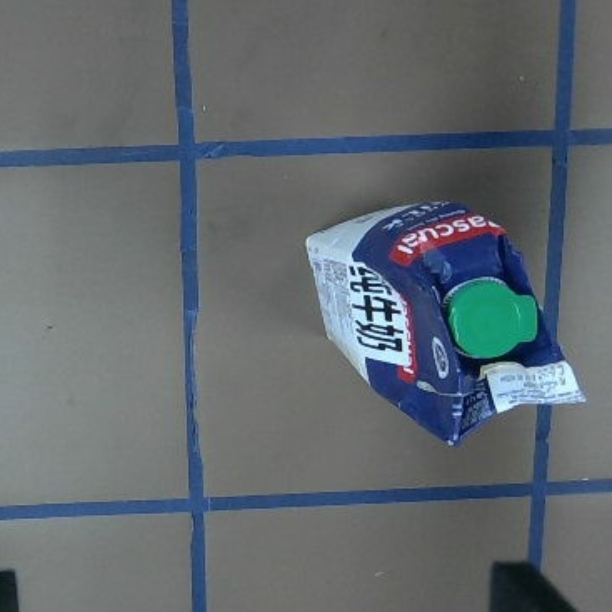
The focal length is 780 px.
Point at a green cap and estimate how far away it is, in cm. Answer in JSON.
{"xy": [491, 319], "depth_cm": 31.4}
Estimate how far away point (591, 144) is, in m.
0.489
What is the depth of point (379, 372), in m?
0.390
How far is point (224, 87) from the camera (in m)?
0.477
